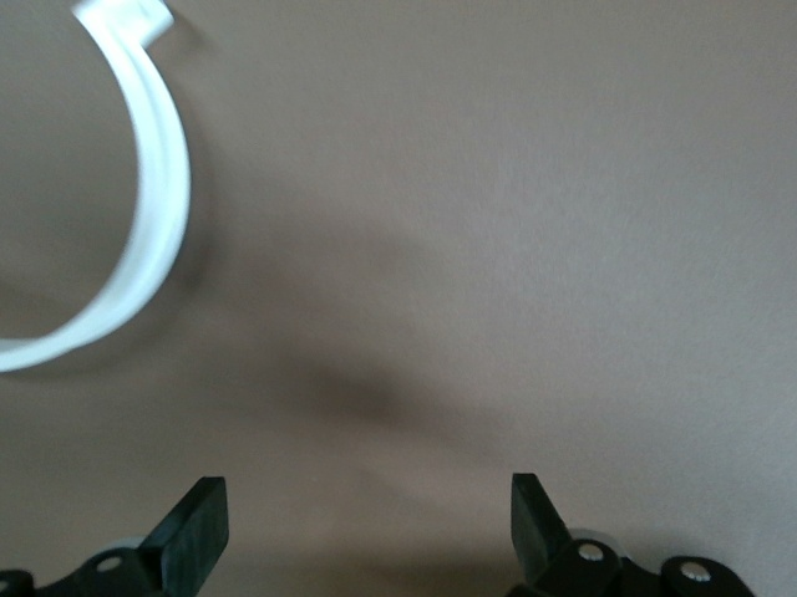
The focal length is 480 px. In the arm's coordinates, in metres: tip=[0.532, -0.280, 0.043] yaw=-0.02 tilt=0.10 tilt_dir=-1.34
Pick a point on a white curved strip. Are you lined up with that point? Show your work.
White curved strip: at (122, 25)
Spot straight below the gripper: (376, 423)
Gap right in the picture ≈ -0.087 m
Gap up in the picture ≈ 0.160 m
Picture right, in the arm's axes = (cos(yaw), sin(yaw)) = (cos(-0.02), sin(-0.02)) = (1.000, -0.020)
Picture up, in the arm's axes = (-sin(yaw), cos(yaw)) = (0.020, 1.000)
Move = gap right × picture right + gap up × picture up = -0.087 × (1.000, -0.020) + 0.160 × (0.020, 1.000) = (-0.084, 0.162) m
Target = tip + move = (0.532, -0.280) + (-0.084, 0.162) = (0.448, -0.118) m
Distance to move = √((-0.084)² + 0.162²) = 0.182 m
Lined up (within 0.02 m)? 0.182 ≥ 0.02, so no
